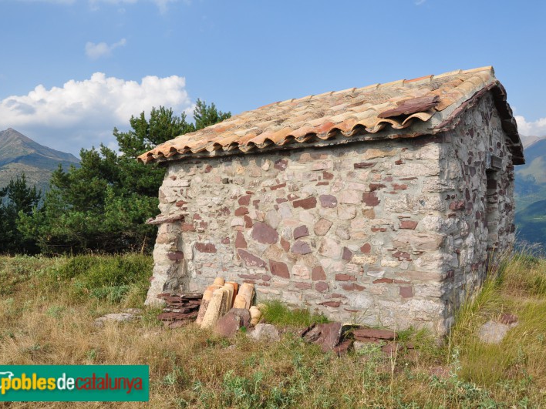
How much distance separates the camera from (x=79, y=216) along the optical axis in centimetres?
1123

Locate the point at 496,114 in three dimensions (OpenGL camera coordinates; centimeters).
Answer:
(372, 150, -655)

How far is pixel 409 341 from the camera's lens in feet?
13.7

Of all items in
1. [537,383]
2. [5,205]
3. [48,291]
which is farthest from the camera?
[5,205]

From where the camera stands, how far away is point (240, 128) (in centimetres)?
637

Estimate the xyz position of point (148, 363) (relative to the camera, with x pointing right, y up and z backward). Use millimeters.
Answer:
(-1166, -1495, -3700)

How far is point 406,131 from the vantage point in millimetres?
4291

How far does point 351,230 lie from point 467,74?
3.35 meters

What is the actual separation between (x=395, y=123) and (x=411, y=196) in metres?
0.83

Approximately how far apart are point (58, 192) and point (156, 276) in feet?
30.7

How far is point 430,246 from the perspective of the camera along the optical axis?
4.22 meters

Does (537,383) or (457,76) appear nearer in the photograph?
(537,383)

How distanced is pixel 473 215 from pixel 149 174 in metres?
9.29

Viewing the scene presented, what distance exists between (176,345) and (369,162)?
9.73ft

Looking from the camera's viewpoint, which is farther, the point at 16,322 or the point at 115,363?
the point at 16,322

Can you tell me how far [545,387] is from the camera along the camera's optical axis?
3286 millimetres

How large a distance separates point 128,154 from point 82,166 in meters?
1.71

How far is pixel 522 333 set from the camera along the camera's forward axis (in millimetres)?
3963

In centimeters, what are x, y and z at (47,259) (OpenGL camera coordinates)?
(-567, -138, -994)

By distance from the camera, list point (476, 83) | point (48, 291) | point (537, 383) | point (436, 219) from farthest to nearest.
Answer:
point (48, 291) > point (476, 83) > point (436, 219) > point (537, 383)

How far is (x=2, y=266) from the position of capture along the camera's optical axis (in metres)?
8.73

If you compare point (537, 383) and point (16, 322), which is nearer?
point (537, 383)

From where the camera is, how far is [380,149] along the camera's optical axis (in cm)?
454
